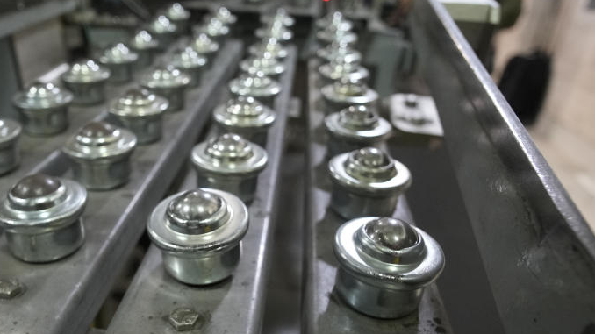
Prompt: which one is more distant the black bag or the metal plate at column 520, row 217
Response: the black bag

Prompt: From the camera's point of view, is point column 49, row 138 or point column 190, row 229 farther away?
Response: point column 49, row 138

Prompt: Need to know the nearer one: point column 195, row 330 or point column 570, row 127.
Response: point column 195, row 330

